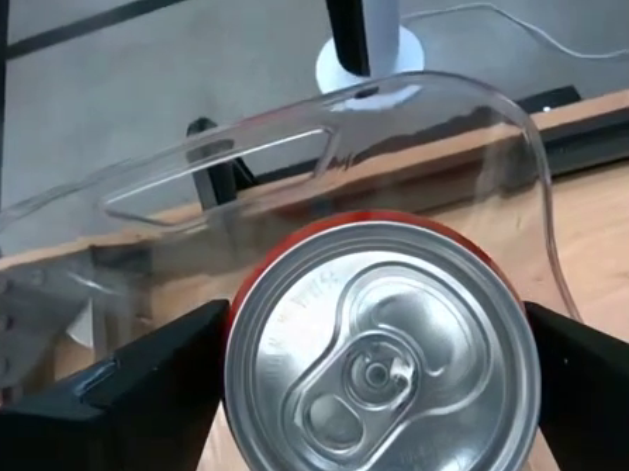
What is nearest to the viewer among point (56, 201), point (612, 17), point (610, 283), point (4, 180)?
point (56, 201)

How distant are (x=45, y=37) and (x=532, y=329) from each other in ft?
5.91

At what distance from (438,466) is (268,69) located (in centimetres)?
130.5

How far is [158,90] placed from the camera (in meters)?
1.32

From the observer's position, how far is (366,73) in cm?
117.3

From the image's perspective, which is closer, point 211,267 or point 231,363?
point 231,363

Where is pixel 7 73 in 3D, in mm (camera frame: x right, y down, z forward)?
(-990, -522, 1468)

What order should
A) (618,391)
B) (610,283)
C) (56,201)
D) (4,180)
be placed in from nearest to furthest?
1. (618,391)
2. (56,201)
3. (610,283)
4. (4,180)

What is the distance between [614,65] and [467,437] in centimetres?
131.0

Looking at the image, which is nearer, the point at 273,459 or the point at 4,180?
the point at 273,459

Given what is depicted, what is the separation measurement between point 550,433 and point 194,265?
16.5 centimetres

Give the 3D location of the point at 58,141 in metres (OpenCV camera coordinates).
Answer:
(-0.752, -0.276, 1.335)

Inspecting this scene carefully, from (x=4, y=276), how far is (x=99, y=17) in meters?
1.56

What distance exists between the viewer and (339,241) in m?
0.09

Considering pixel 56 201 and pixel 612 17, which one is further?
pixel 612 17

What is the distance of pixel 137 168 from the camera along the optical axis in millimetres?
138

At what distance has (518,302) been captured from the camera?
0.09m

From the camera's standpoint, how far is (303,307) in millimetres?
86

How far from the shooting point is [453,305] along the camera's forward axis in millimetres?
84

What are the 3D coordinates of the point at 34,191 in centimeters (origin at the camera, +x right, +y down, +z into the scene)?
(-79.7, -12.4, 129.0)

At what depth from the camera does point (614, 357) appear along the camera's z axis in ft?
0.24

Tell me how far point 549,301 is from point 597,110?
0.09 meters

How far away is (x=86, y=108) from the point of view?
53.36 inches
